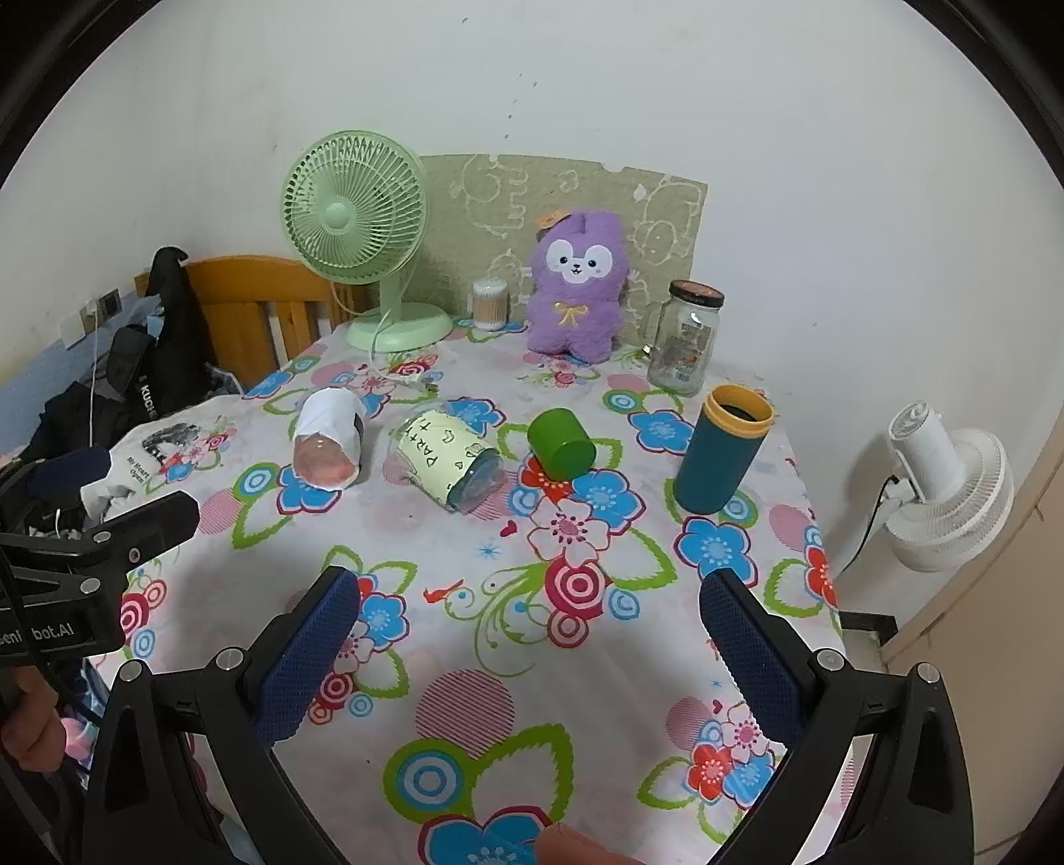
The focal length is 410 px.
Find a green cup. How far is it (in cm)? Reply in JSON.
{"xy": [560, 443], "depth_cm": 34.8}
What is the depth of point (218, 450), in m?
0.368
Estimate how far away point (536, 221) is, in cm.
53.2
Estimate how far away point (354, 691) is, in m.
0.208
